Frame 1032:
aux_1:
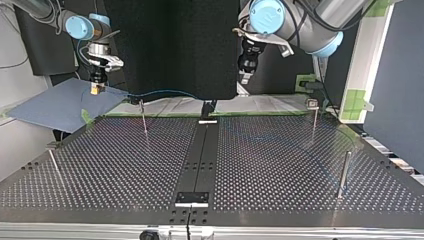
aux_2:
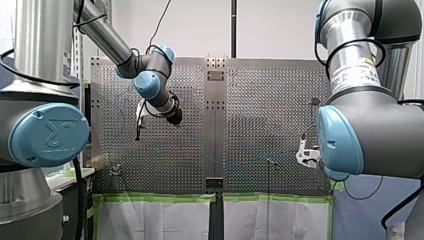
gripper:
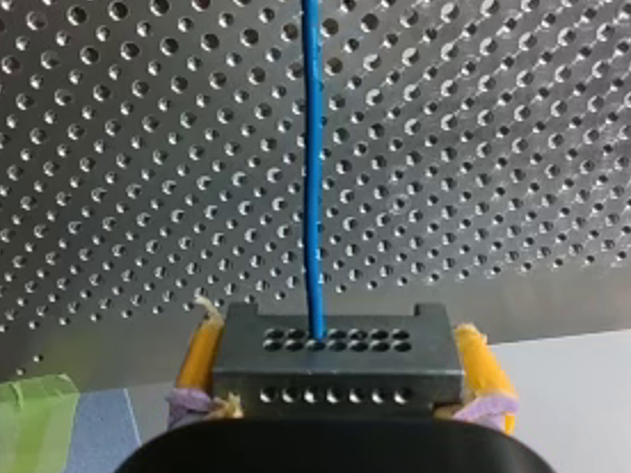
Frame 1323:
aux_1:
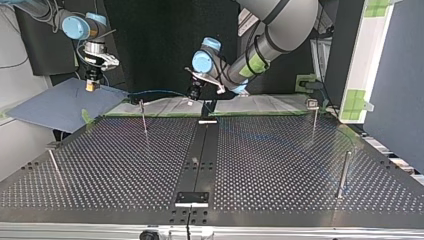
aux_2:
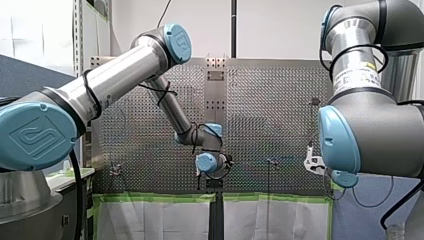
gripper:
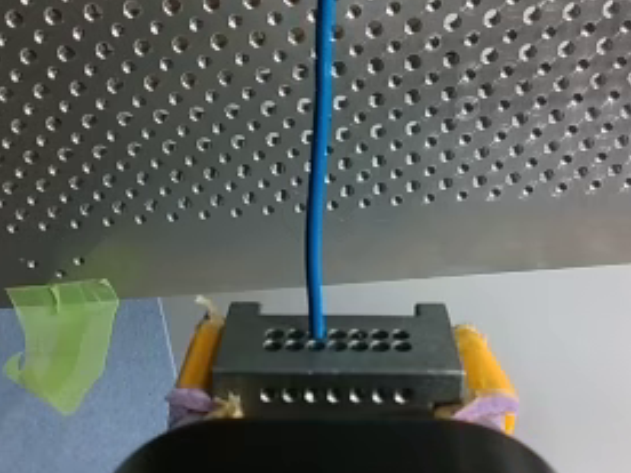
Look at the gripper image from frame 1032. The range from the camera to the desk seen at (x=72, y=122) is 37 cm.
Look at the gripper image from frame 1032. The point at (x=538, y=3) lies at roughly 34 cm from the camera.
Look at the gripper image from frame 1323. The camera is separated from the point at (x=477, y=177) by 42 cm.
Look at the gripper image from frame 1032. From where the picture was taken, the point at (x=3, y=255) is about 42 cm away.
